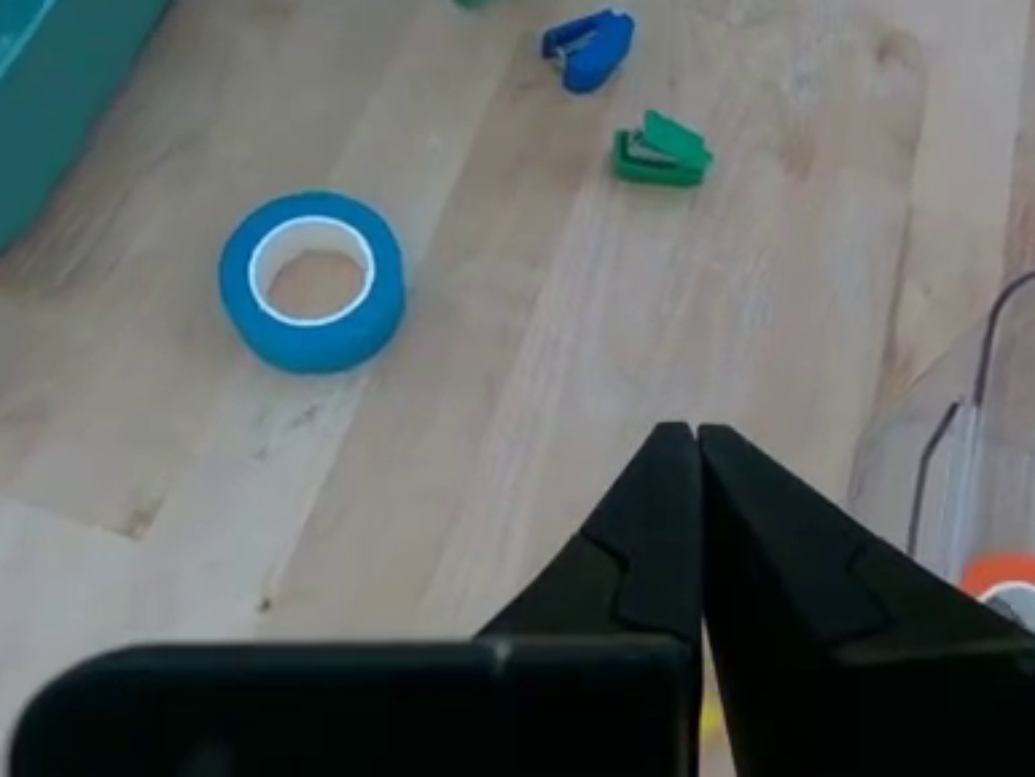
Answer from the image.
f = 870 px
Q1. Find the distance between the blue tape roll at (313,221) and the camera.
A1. 31.0 centimeters

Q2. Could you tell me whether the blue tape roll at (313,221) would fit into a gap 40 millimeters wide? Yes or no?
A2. No

